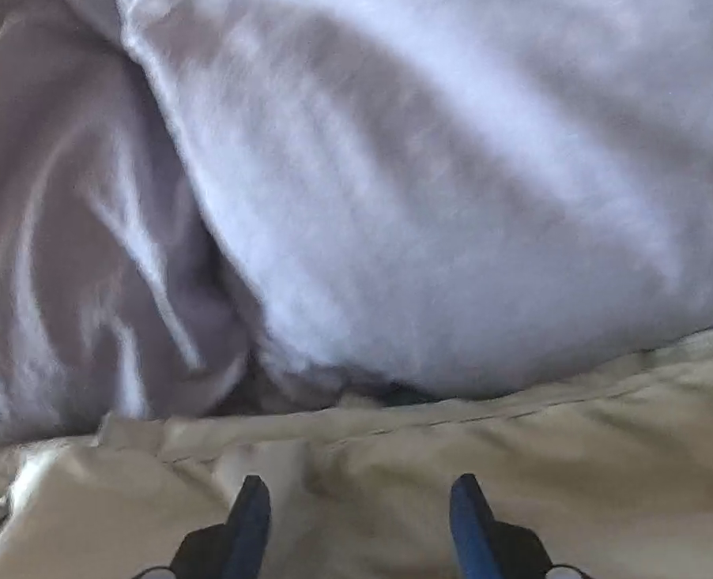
1. Give me the depth of the point at 120,269.
Approx. 236 millimetres
2. What depth would a depth sensor at the camera report for the point at 52,248?
Approx. 224 millimetres
3. Give me the range from the camera to the point at 267,357.
Approx. 260 millimetres
4. How far back from the lens is the point at 83,239?
Approx. 232 millimetres
